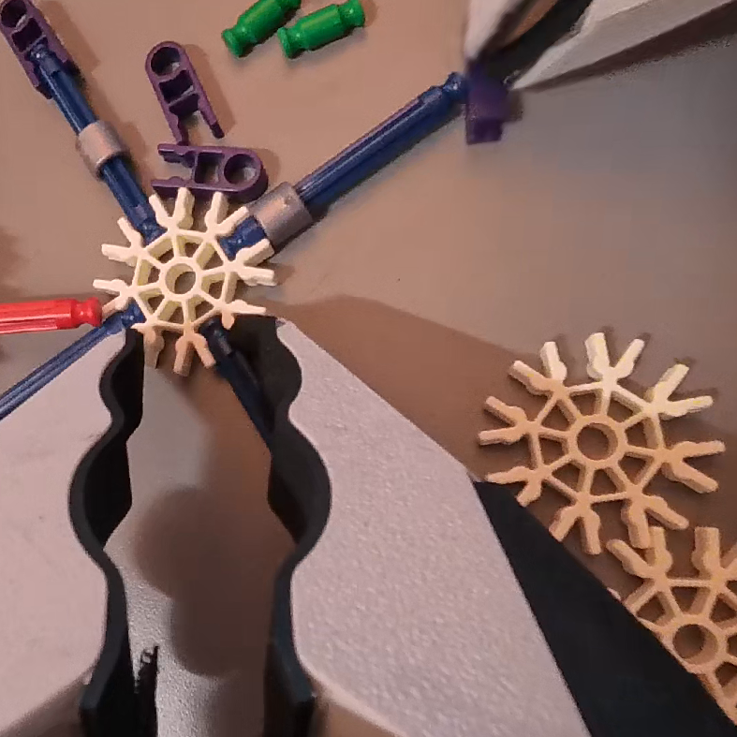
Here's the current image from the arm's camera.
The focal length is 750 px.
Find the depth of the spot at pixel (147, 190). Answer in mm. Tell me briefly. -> Depth: 161 mm.
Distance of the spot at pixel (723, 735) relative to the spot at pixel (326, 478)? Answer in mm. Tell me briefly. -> The distance is about 47 mm.
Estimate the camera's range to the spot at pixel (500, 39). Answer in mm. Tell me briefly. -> 145 mm or so.
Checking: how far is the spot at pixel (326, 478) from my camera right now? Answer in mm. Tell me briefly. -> 96 mm.
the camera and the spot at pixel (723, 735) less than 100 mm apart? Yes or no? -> Yes.
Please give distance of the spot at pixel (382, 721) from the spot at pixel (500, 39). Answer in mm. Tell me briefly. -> That's roughly 120 mm.
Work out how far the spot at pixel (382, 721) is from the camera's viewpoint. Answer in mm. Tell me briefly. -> Estimated at 66 mm.
